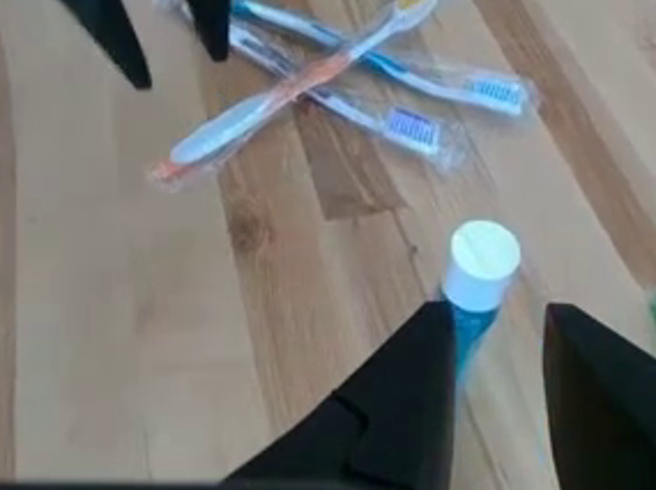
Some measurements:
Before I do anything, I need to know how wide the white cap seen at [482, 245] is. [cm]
2.0 cm.
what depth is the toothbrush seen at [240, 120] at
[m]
0.372 m.
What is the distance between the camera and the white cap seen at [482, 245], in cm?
23.4 cm.
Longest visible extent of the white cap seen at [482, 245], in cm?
2.9 cm.
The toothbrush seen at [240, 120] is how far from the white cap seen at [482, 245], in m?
0.185 m.
